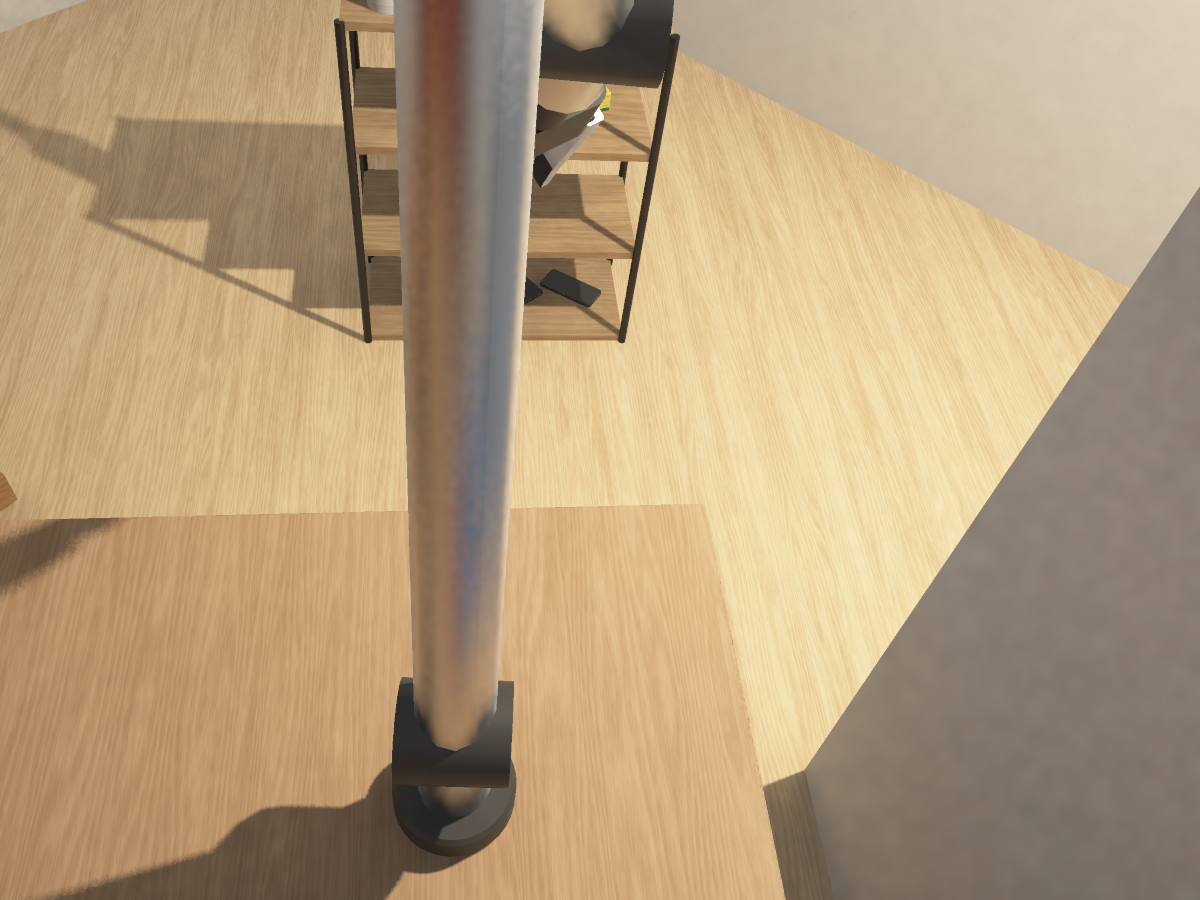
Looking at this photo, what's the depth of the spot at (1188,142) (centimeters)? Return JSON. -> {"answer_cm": 257.2}
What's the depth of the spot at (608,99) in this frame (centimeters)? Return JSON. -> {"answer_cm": 218.3}
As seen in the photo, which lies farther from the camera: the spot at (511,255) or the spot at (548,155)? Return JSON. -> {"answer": "spot at (548,155)"}
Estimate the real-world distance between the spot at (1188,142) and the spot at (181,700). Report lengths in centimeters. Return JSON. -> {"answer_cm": 262.8}
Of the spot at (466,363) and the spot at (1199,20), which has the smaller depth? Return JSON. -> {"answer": "spot at (466,363)"}
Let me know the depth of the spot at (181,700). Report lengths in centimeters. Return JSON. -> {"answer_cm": 97.0}
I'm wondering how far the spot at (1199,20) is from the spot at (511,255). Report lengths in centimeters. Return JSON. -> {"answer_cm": 253.6}
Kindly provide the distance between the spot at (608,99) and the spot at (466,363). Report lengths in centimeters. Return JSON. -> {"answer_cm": 178.6}
